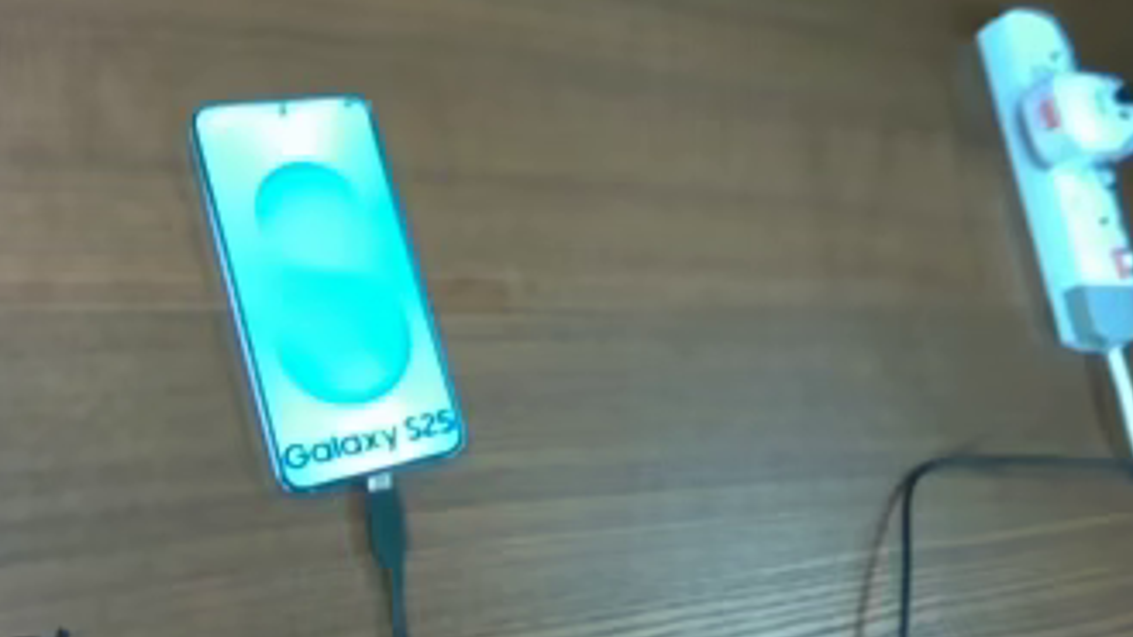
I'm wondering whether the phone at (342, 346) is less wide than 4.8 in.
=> Yes.
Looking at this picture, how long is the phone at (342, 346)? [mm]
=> 144
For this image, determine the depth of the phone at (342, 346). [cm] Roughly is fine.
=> 40
